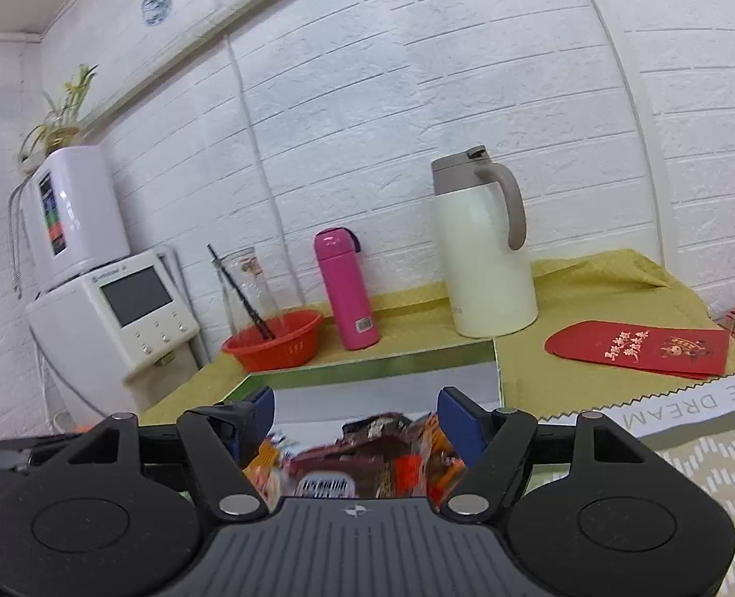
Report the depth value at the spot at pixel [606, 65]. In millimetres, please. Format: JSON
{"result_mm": 457}
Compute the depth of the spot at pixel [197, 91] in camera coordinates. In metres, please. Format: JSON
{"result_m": 0.680}
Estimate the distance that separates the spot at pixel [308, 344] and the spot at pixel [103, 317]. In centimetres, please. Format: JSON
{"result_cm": 40.8}
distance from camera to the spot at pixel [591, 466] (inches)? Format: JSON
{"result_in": 2.5}
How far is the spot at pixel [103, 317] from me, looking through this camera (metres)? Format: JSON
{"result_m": 0.622}
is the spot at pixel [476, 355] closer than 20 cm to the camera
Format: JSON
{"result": false}
